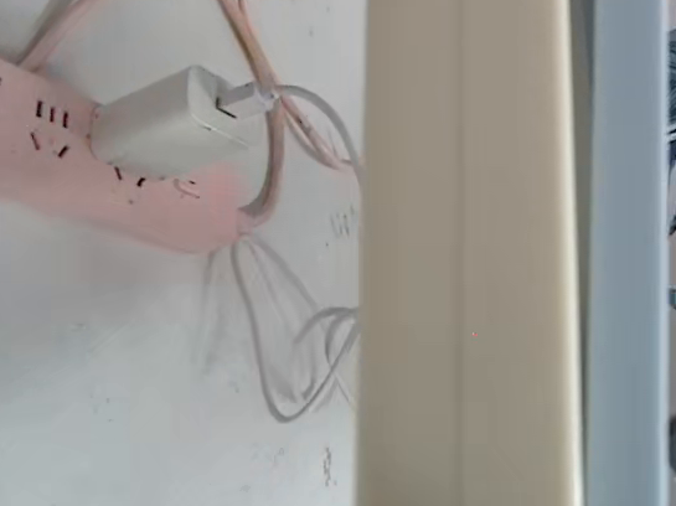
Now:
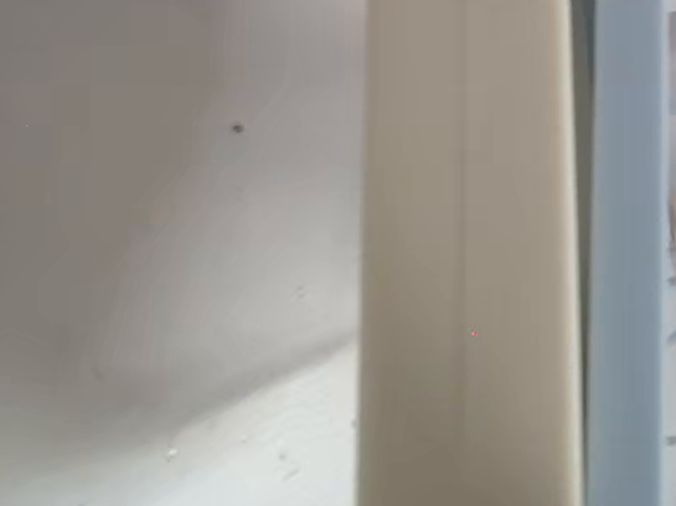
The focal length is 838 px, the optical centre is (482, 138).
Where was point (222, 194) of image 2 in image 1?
out of view
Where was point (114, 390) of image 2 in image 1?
out of view
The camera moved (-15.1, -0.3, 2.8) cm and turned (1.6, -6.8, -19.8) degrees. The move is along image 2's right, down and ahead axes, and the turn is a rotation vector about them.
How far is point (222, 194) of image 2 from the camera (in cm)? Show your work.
In image 1: out of view, so can't triangulate
Depth ≈ 23.5 cm
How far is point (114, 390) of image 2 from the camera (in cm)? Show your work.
In image 1: out of view, so can't triangulate
Depth ≈ 20.3 cm
